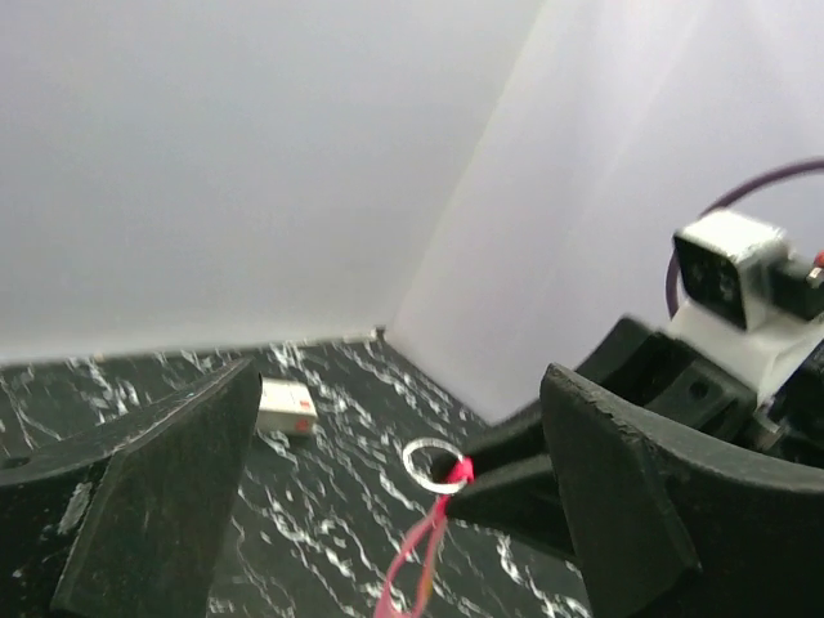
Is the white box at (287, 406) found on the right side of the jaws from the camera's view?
No.
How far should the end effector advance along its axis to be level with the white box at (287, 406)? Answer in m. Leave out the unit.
0.203
